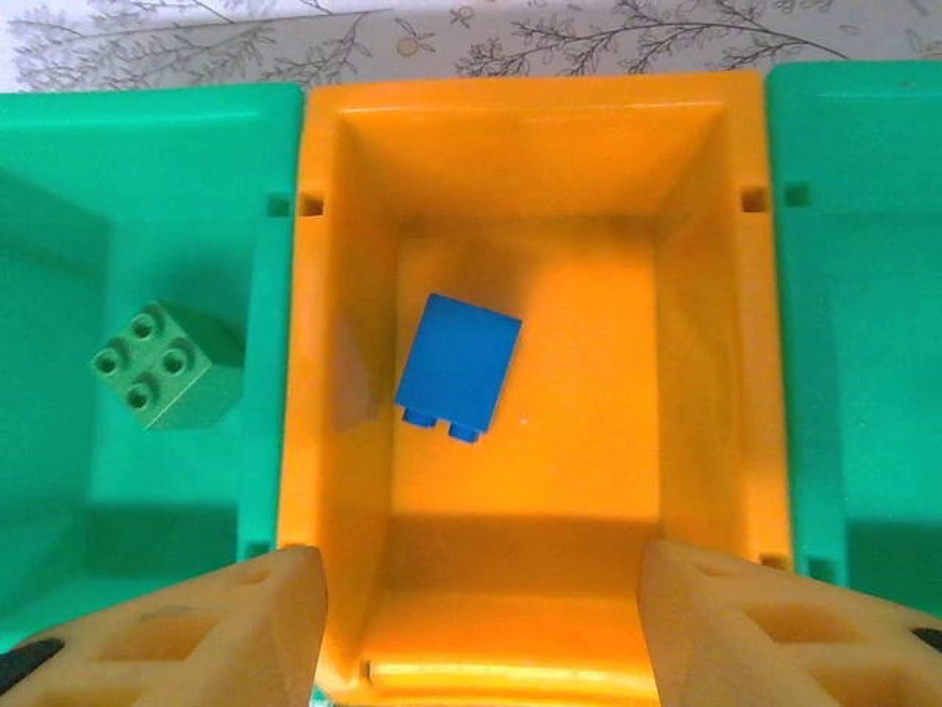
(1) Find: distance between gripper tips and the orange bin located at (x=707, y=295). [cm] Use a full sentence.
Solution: The orange bin lies roughly 10.7 centimetres from the fingertips.
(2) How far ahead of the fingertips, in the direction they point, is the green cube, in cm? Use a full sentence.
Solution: In the pointing direction, the distance still to close between the jaws and the green cube is 9.8 centimetres.
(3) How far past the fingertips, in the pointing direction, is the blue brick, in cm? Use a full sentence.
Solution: In the gripper's forward direction, the gap from the tips to the blue brick measures 9.6 centimetres.
